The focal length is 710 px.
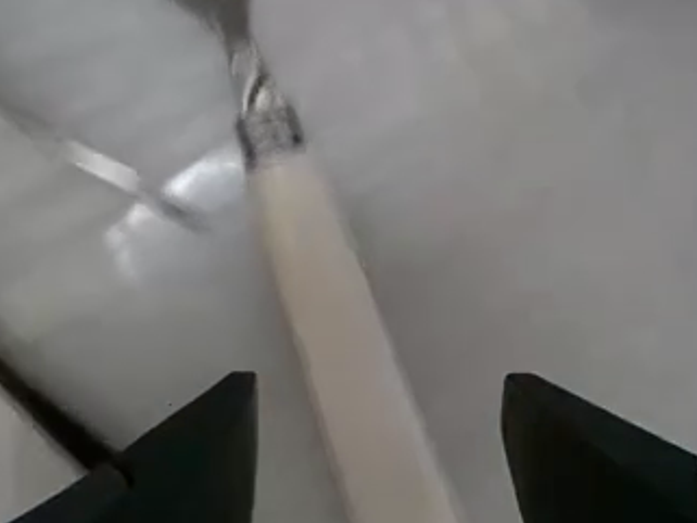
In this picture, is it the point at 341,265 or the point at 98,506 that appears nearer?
the point at 98,506

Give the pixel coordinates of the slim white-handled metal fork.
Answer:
(322, 328)

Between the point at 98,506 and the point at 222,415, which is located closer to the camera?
the point at 98,506

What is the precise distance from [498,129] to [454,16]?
0.024 m

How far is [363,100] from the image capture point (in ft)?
0.469

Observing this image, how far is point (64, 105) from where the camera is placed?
0.456ft

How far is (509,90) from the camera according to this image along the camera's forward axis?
14.6cm

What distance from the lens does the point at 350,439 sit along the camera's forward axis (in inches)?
5.39

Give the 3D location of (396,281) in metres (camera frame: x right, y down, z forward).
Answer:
(0.010, 0.004, 0.145)

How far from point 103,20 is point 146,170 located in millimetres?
31

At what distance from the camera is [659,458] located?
7.6cm

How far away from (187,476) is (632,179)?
0.116 meters

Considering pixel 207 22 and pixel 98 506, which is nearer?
pixel 98 506

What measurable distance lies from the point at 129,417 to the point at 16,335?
0.092 ft

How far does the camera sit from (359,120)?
0.143 metres

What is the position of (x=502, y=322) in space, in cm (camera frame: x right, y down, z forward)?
(3.2, 1.3, 14.7)

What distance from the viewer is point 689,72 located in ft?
0.490

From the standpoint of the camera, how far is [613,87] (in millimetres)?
148
